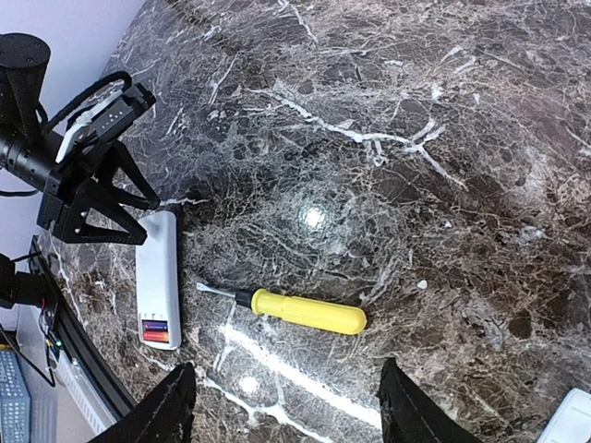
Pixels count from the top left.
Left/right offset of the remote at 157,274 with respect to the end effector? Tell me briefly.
Best guess: 12.4cm to the left.
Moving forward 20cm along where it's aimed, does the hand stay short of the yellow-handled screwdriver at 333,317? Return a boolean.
false
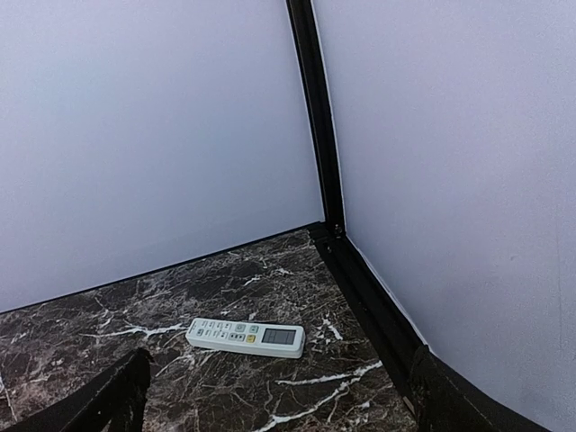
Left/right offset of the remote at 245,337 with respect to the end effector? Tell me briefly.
Best guess: 4.2cm to the left.
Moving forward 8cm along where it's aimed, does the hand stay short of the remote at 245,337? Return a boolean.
true
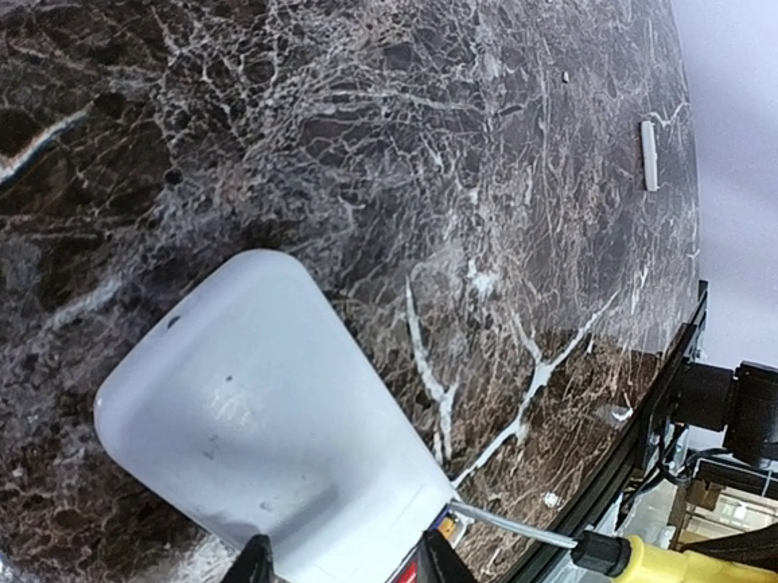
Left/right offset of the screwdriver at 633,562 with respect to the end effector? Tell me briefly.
Best guess: 9.7cm to the right.
